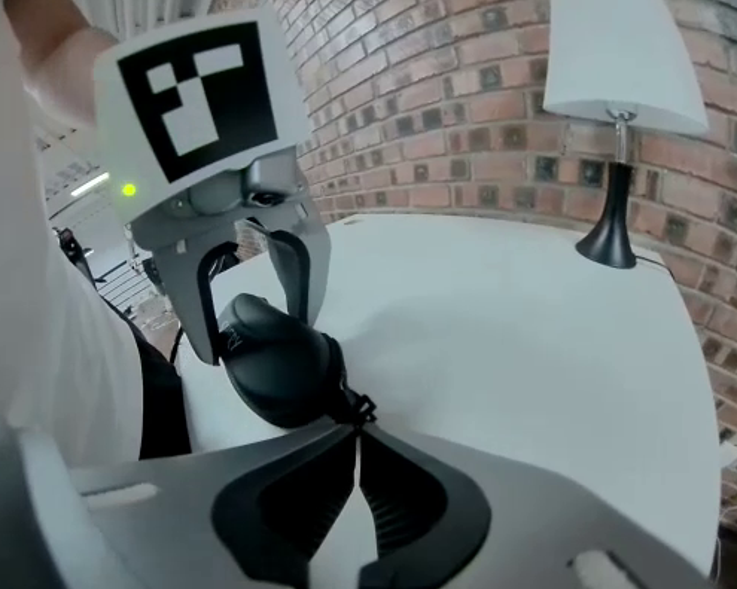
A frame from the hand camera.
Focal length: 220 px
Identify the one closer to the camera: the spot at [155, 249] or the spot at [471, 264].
The spot at [155, 249]

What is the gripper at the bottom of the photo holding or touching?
The zipper pull of a black case

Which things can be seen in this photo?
Two grippers, a black case, a white table, a lamp with a white shade, a brick wall and part of a person.

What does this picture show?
Two grippers hold a small black case by its zipper end and its body above a white table, with a lamp and a brick wall behind.

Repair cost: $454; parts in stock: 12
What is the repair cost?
$454

